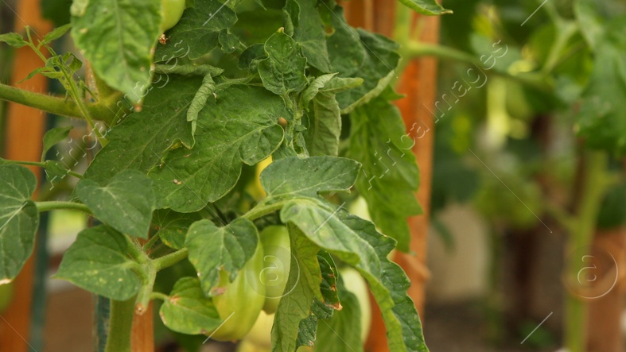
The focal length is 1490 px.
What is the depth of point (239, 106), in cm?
75.4
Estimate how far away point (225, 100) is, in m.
0.756
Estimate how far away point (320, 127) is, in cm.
82.3
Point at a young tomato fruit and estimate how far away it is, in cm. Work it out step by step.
Pixel: (239, 299)
Endpoints: (226, 339), (257, 246)
Apparent size = sqrt((257 - 226)^2 + (339 - 246)^2) = 98 px
Actual size: about 5.3 cm
Depth = focal length * actual size / apparent size = 1490 * 5.3 / 98 = 80.6 cm
